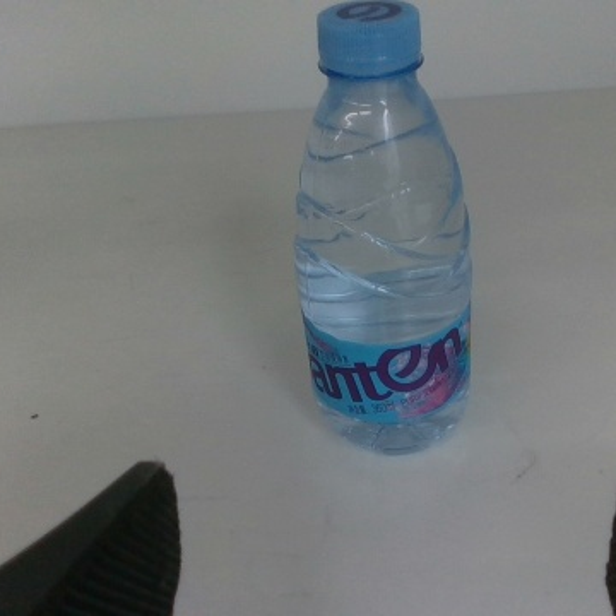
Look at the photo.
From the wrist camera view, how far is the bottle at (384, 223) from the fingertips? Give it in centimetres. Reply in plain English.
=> I estimate 14.9 cm.
